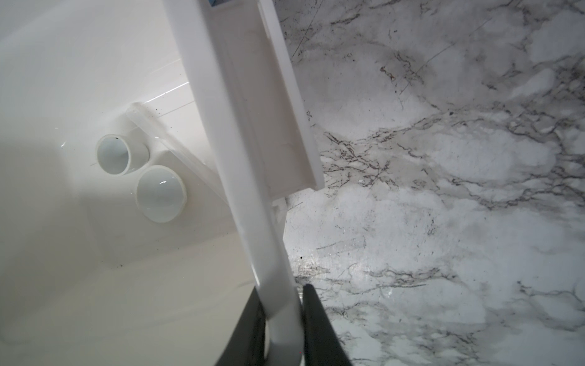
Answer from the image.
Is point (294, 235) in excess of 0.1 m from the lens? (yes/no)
Yes.
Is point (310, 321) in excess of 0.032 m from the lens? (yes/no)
Yes.
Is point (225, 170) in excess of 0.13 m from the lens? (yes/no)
No.
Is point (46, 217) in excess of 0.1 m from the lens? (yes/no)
Yes.
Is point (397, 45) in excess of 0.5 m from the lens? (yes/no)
No.
